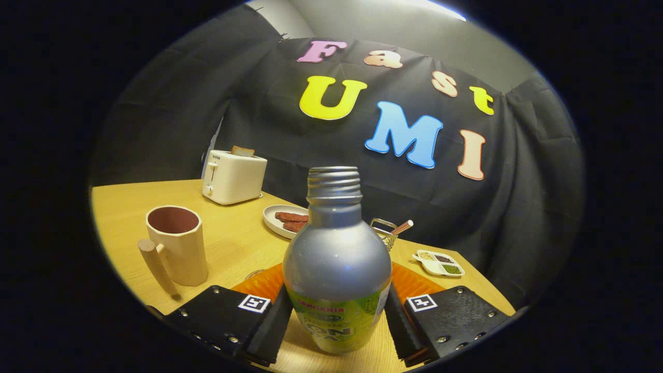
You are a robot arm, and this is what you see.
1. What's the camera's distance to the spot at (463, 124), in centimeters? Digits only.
60.2
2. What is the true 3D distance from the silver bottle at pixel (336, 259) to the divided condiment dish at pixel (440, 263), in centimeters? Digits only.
48.4
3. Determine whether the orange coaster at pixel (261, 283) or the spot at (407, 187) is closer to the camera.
orange coaster at pixel (261, 283)
